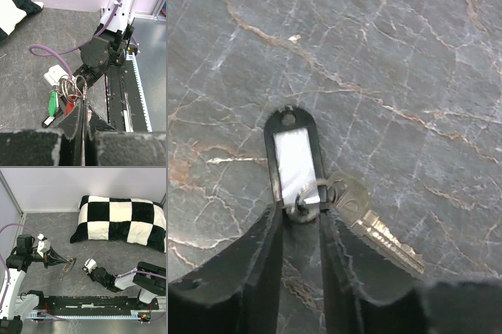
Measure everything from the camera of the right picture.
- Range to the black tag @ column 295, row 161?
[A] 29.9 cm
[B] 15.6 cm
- [B] 15.6 cm
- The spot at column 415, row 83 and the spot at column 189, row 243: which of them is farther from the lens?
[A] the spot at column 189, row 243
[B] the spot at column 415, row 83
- [B] the spot at column 415, row 83
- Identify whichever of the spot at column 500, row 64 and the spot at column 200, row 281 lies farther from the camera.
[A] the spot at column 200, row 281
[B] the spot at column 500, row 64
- [B] the spot at column 500, row 64
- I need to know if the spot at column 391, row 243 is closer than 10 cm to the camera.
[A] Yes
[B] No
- [B] No
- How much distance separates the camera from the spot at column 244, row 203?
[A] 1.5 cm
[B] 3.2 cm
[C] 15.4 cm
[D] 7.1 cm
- [C] 15.4 cm
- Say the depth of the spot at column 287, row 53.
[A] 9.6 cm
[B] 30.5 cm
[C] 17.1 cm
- [C] 17.1 cm
